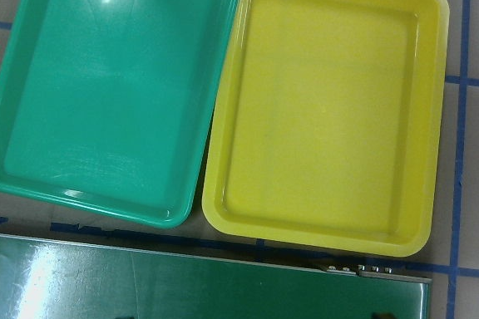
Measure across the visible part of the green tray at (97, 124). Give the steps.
True span ≈ 24.6 cm
Edge pixels: (3, 62), (212, 109)
Apparent span = √((212 - 3)² + (109 - 62)²) = 214 px
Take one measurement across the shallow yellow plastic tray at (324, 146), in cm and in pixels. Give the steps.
True span ≈ 25.8 cm
Edge pixels: (216, 102), (439, 123)
Apparent span = √((439 - 216)² + (123 - 102)²) = 224 px
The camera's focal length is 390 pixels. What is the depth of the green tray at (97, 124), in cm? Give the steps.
Depth = focal length · true span / apparent span = 390 · 24.6 / 214 = 44.8 cm
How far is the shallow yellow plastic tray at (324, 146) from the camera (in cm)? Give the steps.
Depth = focal length · true span / apparent span = 390 · 25.8 / 224 = 44.9 cm
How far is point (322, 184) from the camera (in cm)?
46.4
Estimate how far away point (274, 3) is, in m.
0.479
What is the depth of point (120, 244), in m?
0.454
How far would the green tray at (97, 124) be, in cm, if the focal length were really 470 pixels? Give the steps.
Depth = focal length · true span / apparent span = 470 · 24.6 / 214 = 54.0 cm
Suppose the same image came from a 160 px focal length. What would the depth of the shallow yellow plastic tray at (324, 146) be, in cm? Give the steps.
Depth = focal length · true span / apparent span = 160 · 25.8 / 224 = 18.4 cm
